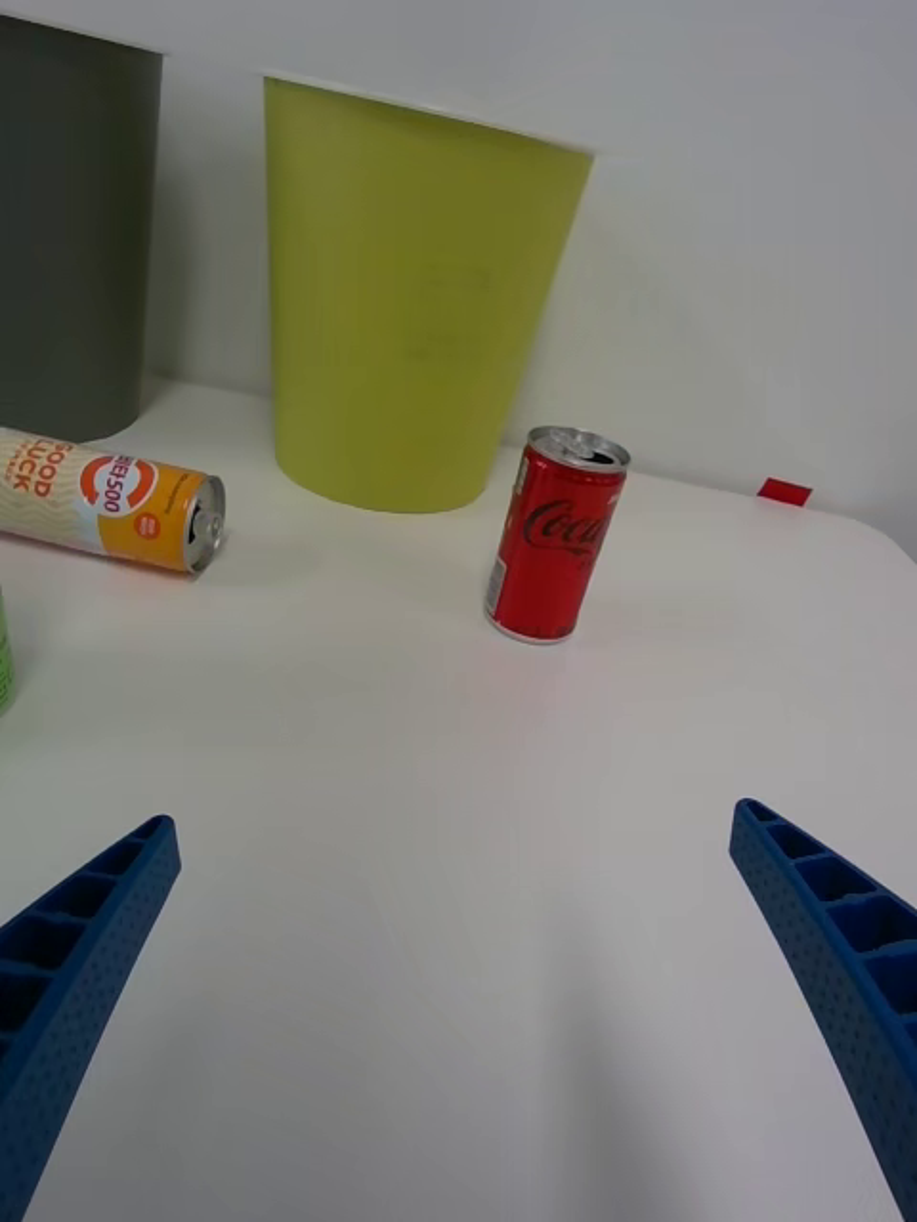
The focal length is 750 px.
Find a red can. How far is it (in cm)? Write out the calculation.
Pixel: (554, 535)
Edge pixels: (529, 641), (583, 430)
Size in the image = sqrt((583 - 529)^2 + (641 - 430)^2) = 218 px
Real size: about 11.2 cm
Depth = focal length * real size / size in the image = 750 * 11.2 / 218 = 38.5 cm
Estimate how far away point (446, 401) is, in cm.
46.2
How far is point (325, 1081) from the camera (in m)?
0.205
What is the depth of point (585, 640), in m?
0.416
